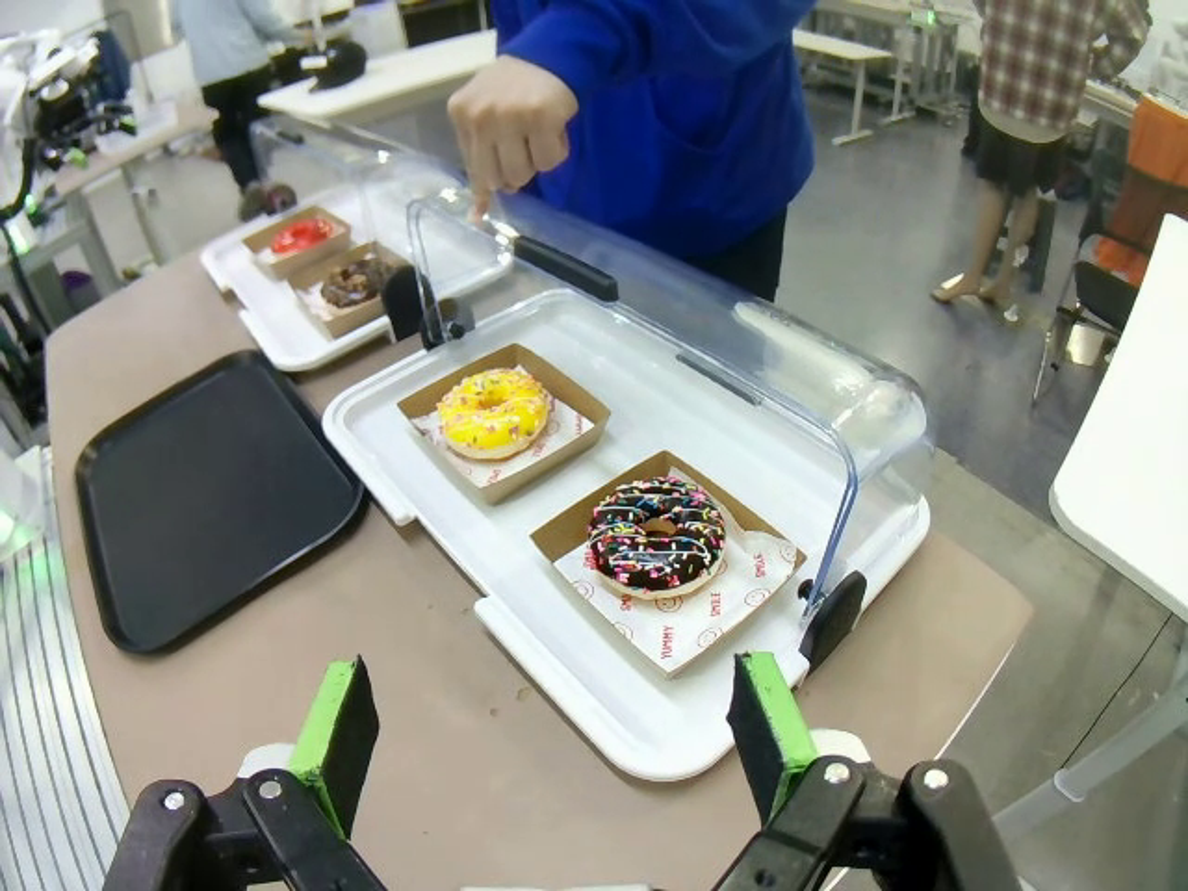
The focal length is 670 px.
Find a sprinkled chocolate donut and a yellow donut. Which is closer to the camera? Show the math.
Sprinkled chocolate donut: at (658, 529), depth ≈ 44.5 cm
Yellow donut: at (492, 416), depth ≈ 53.9 cm
Compare the depths: 44.5 < 53.9
Closer to the camera: sprinkled chocolate donut
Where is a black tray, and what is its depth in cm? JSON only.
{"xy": [212, 487], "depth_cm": 55.2}
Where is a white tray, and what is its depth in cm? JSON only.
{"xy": [661, 728], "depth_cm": 38.2}
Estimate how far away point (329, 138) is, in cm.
65.3
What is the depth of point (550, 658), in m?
0.399
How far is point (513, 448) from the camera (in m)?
0.533
